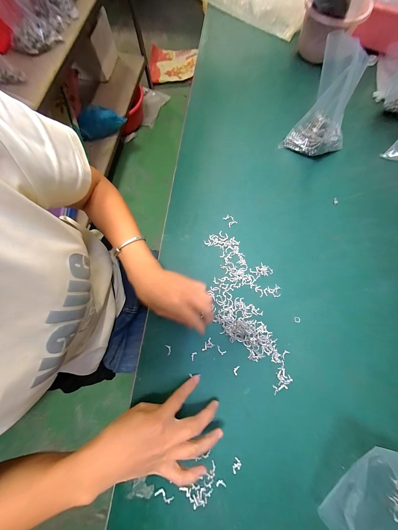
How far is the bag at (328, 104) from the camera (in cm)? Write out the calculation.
Edge pixels: (356, 38), (305, 155)
Physical span ≈ 24.5 cm
Span in the image = √((356 - 305)² + (155 - 38)²) = 128 px
Focal length ≈ 170 px
Depth = focal length · physical span / span in the image = 170 · 24.5 / 128 = 32.5 cm
